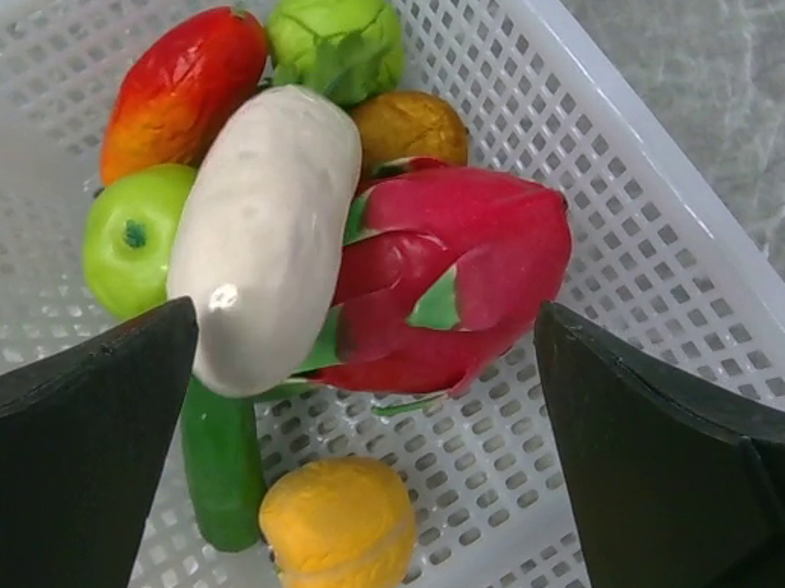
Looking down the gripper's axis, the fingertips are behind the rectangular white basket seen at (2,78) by 0.145 metres.
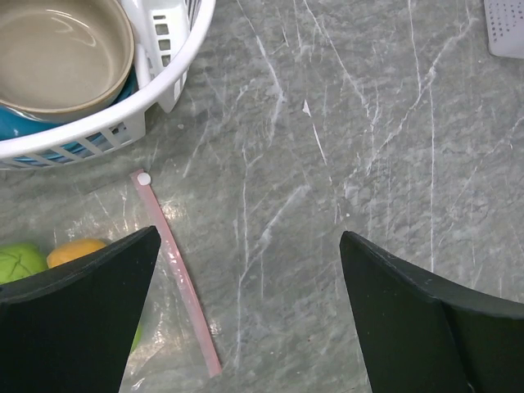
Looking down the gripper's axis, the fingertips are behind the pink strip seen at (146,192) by 0.173 metres.
